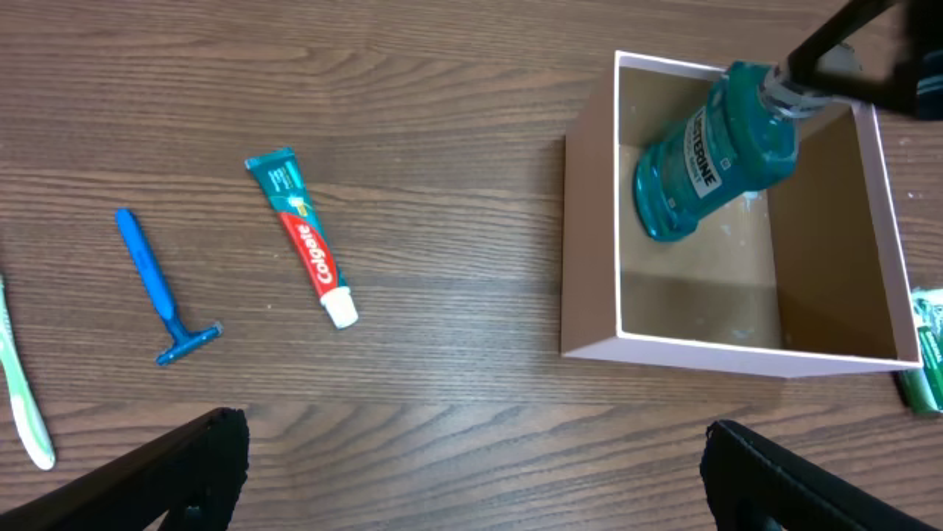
Seen from the wrist camera, if a straight sideways move brings the gripper against the toothpaste tube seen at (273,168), which side of the toothpaste tube, left or right, gets touched? right
If the right side of the image is trimmed away right up to the gripper, is the toothpaste tube removed? no
Suppose the image is mirrored across its vertical midline. Is the blue mouthwash bottle seen at (725,155) then left or right of centre? left
Splitting the photo down the middle, which half would be wrong to throw away if the blue mouthwash bottle seen at (725,155) is needed, right or left? right
